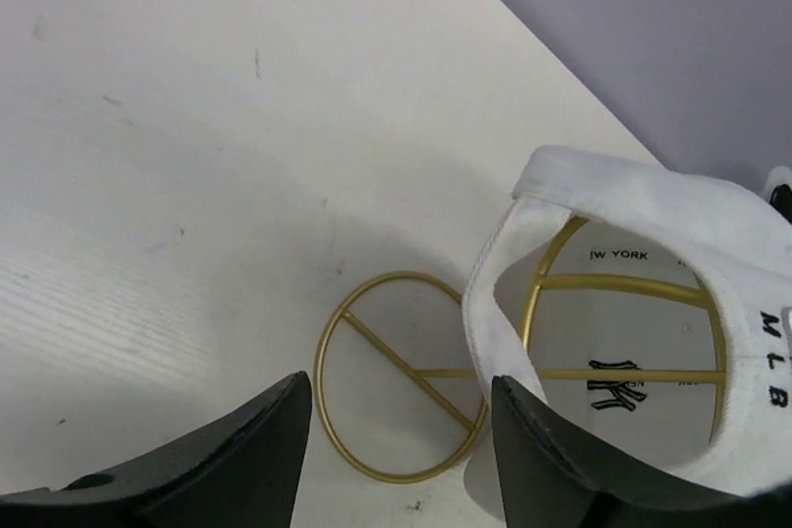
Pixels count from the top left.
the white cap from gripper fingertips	94 mm.
